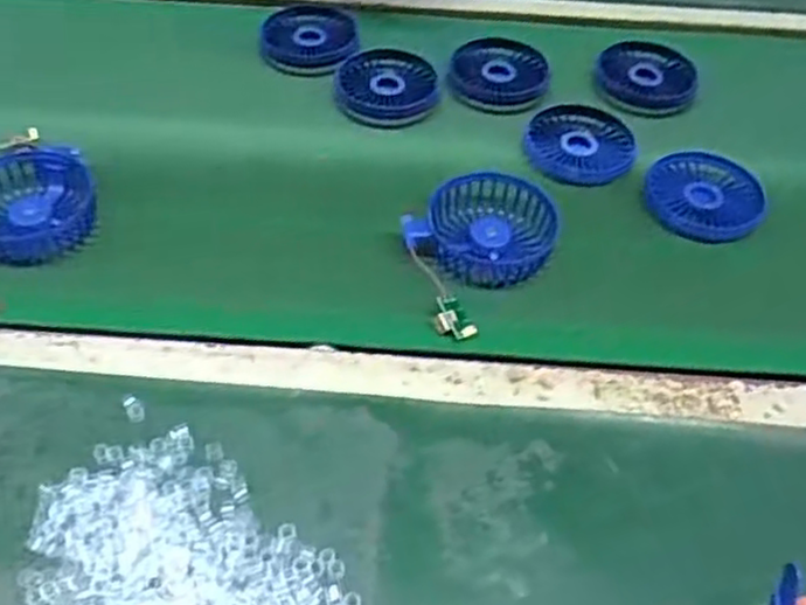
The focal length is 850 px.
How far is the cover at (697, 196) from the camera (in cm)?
64.3
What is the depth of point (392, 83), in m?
0.72
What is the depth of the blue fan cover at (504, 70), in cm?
74.0
